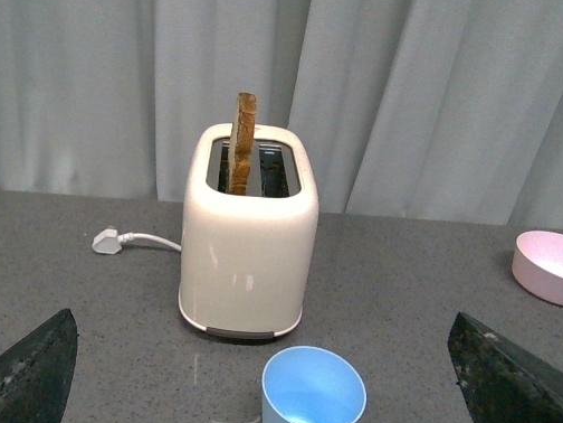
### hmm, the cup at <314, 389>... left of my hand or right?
right

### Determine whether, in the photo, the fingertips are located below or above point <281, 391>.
above

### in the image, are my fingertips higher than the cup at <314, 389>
yes

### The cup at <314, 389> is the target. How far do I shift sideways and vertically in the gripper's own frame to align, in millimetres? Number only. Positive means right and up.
(73, -232)

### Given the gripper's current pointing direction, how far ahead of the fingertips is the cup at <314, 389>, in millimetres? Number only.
190

